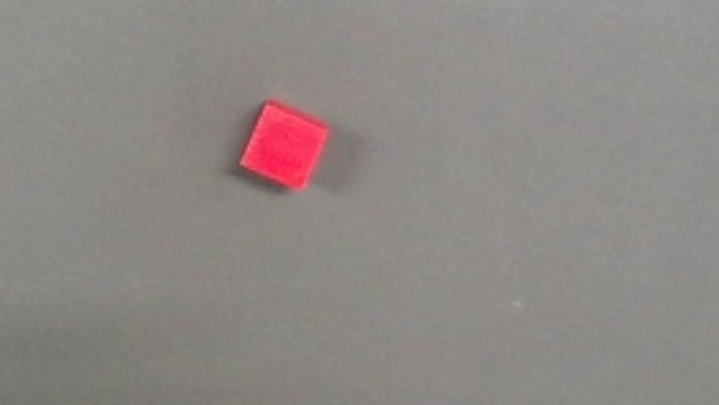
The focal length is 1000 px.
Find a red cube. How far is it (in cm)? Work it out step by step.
Pixel: (284, 145)
Opposite edges: (271, 178), (301, 112)
Size in pixels = √((301 − 271)² + (178 − 112)²) = 72 px
Real size ≈ 3.9 cm
Distance from the camera = focal length × real size ÷ size in pixels = 1000 × 3.9 ÷ 72 = 54.2 cm
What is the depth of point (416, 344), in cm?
58.8
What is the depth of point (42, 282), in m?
0.57
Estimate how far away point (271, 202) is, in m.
0.57
